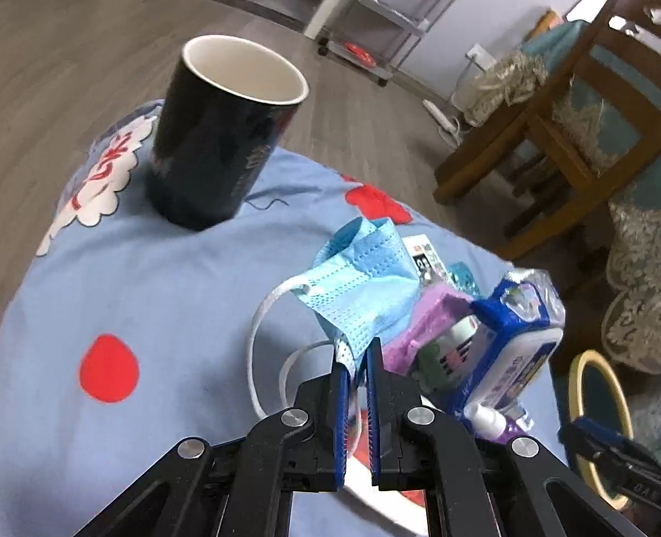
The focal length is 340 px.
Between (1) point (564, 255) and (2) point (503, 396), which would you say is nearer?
(2) point (503, 396)

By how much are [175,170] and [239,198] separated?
5.0cm

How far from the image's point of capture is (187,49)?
0.14 meters

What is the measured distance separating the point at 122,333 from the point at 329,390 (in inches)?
5.24

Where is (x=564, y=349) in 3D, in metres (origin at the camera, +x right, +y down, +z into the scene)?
(0.442, 0.157, 0.514)

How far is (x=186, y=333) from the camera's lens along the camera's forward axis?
7.07 inches

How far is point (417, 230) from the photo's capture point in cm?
35.6

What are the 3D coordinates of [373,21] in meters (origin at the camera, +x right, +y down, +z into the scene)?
(0.165, -1.087, 1.181)

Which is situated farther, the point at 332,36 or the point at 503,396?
the point at 332,36

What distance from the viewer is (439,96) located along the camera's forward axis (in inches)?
60.27

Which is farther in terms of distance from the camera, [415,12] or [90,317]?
[415,12]

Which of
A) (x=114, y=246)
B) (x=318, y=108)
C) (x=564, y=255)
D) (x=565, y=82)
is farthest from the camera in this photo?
(x=564, y=255)

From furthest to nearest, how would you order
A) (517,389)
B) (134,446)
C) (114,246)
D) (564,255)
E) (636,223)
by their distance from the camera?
(564,255)
(636,223)
(517,389)
(114,246)
(134,446)

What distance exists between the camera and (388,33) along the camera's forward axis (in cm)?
122.2

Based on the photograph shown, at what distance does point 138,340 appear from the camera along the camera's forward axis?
0.16 m

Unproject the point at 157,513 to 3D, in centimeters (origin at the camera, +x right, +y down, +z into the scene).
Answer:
(-3.7, 5.0, 4.9)

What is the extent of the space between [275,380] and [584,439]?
0.729 feet

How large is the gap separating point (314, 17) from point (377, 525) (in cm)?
166.8

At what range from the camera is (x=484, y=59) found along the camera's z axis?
1312 millimetres

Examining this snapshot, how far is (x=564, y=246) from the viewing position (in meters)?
1.48

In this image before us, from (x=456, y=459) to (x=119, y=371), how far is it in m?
0.16

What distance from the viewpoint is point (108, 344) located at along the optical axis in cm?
14.9

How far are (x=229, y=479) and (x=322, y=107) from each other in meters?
1.02
